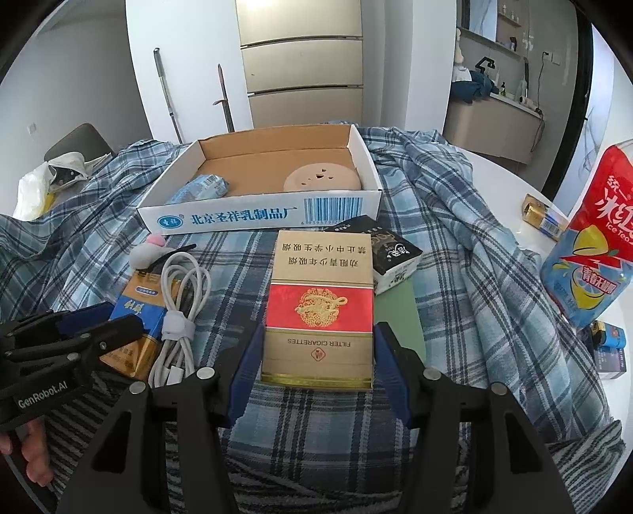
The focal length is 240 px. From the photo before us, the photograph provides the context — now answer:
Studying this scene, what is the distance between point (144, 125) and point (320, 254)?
12.413 feet

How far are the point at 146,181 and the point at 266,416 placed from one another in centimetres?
38.5

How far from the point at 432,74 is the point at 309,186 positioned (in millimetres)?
1201

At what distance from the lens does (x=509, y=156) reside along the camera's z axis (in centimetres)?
111.4

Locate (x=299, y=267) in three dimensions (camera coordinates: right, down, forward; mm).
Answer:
(-9, 2, 133)

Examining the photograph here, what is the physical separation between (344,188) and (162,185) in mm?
211

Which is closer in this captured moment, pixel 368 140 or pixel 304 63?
pixel 368 140

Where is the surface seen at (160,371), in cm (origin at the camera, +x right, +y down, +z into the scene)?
(-10.3, 7.1, 12.6)

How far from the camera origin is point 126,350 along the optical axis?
12.4cm

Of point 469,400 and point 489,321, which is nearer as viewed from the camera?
point 469,400

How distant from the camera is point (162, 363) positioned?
12.9cm

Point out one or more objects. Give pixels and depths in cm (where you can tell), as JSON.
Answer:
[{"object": "green card", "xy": [397, 312], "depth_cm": 15.5}, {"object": "iced tea bottle", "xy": [594, 245]}, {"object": "bag", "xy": [43, 178]}]

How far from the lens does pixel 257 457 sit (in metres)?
0.102

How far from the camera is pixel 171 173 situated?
25.4 centimetres

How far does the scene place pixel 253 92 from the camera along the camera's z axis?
87.7cm

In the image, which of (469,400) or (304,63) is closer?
(469,400)

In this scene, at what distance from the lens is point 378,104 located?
4.458 feet

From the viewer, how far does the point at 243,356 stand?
0.285 ft
